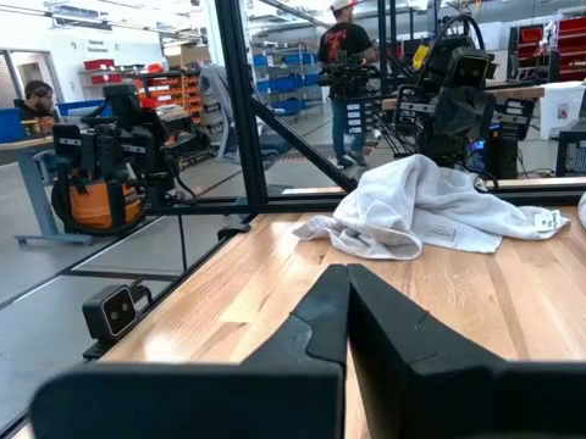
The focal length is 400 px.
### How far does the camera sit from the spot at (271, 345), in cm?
6.2 cm.

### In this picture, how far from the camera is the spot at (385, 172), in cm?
67.3 cm.

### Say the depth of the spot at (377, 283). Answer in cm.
9.0 cm.

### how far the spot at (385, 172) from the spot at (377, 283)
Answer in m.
0.607 m.

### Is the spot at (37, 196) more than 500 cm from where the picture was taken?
No.

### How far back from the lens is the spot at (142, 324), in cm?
48.3 cm.

